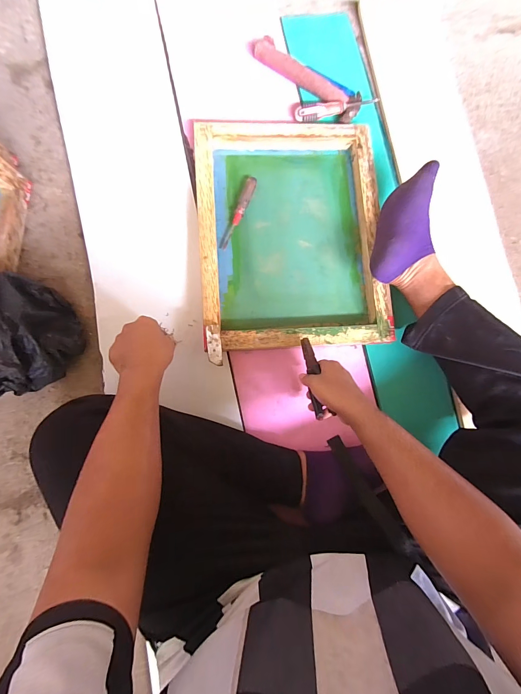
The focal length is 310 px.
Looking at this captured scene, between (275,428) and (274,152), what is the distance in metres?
0.580

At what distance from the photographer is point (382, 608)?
0.985 feet

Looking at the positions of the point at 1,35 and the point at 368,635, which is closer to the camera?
the point at 368,635

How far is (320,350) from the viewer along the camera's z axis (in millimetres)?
645

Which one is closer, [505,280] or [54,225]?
[54,225]

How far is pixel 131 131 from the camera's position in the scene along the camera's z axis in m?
0.659

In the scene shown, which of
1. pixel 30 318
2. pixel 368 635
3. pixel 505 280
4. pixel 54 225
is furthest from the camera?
pixel 505 280

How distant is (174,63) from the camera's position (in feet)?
2.180

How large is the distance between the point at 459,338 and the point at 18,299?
0.745 m

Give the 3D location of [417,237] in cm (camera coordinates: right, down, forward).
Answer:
(29.2, -20.5, 58.5)

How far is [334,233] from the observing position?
0.663 m

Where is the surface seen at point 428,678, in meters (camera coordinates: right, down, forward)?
(0.125, 0.247, 0.234)

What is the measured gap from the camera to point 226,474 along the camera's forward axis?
0.526 metres

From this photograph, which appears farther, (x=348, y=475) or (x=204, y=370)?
(x=204, y=370)

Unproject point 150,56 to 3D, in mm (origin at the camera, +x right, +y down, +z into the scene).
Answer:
(-232, -611, 659)

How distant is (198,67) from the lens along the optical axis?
0.677 metres

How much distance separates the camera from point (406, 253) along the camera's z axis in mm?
584

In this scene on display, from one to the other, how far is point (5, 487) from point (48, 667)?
44.8 centimetres

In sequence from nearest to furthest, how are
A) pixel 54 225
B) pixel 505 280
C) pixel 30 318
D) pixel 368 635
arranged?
pixel 368 635 < pixel 30 318 < pixel 54 225 < pixel 505 280

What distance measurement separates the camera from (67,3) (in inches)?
25.82

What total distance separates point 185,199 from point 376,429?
569mm

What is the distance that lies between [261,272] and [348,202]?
0.801 ft

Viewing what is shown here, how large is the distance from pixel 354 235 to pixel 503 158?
1.379ft
